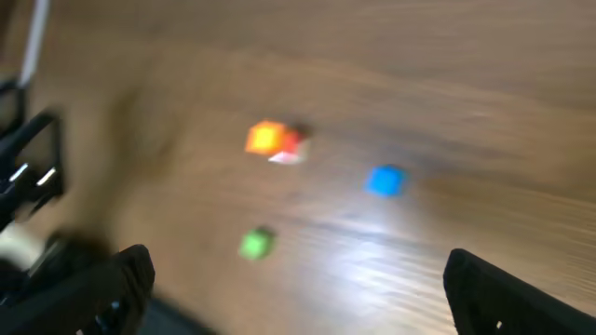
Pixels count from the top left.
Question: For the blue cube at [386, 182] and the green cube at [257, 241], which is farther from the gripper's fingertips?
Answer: the green cube

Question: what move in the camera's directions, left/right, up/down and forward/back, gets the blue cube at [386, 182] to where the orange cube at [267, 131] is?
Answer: 12.2 centimeters to the left / 5.4 centimeters up / 1.2 centimeters forward

